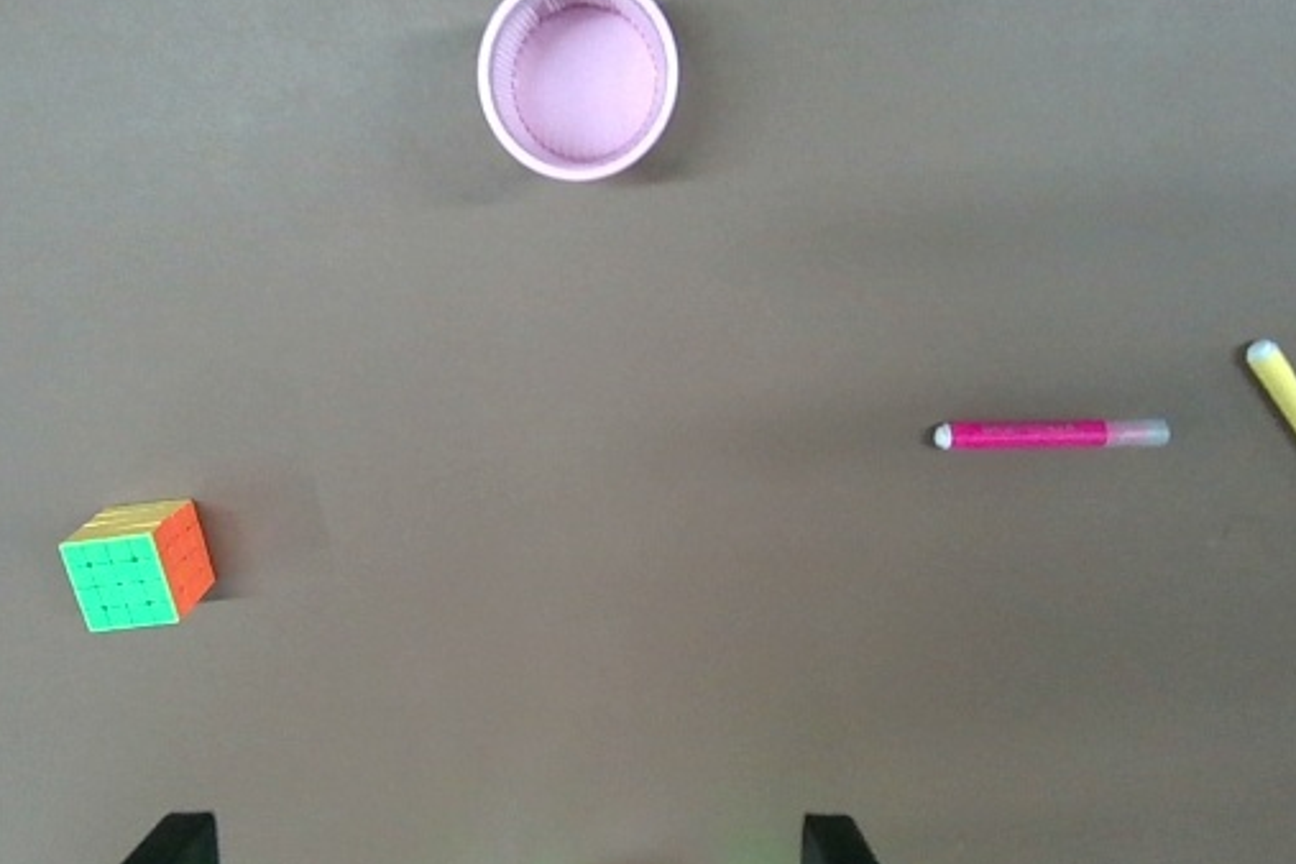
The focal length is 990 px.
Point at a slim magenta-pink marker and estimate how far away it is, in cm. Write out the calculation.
Position in the image: (1072, 433)
Edges: (934, 437), (1169, 432)
Size in the image = √((1169 - 934)² + (437 - 432)²) = 235 px
True size ≈ 14.0 cm
Distance from the camera = focal length × true size / size in the image = 990 × 14.0 / 235 = 59.0 cm
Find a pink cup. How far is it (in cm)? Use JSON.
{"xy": [578, 54], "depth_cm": 52.4}
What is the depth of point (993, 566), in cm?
62.3
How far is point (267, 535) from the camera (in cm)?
64.1
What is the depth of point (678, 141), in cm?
54.3
